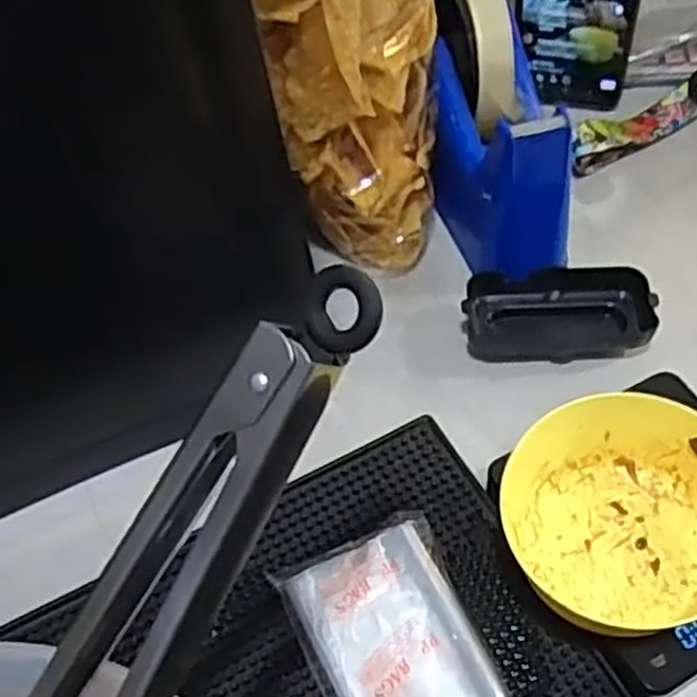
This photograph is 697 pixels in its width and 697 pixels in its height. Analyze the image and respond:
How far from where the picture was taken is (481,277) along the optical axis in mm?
479

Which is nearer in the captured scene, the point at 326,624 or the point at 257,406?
the point at 257,406

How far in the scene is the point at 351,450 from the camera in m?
0.442

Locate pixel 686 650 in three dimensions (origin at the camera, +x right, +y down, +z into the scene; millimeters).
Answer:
(158, 140, 324)

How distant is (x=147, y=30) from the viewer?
302 millimetres

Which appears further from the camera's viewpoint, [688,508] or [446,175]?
[446,175]

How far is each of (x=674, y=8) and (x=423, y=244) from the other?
235 mm

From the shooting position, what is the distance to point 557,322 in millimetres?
473

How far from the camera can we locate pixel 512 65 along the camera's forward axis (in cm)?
48.0

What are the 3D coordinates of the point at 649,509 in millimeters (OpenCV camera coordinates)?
(152, 80, 367)

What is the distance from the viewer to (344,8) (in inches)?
15.77

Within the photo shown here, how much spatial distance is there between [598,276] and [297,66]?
200 millimetres

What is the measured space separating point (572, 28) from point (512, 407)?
0.888 feet

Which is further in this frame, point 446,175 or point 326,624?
point 446,175

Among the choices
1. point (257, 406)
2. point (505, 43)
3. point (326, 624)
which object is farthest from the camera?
point (505, 43)

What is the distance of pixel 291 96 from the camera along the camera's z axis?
43.0 centimetres

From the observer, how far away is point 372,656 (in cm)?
35.0

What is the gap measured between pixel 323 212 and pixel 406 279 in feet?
0.214

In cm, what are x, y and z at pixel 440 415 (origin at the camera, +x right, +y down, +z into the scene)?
(5.5, 4.0, 44.8)

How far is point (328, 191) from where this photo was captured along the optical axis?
47.5 centimetres

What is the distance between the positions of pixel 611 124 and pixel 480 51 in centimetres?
13.0

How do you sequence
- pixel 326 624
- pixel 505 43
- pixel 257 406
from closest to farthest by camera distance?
1. pixel 257 406
2. pixel 326 624
3. pixel 505 43

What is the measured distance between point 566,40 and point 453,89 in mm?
118
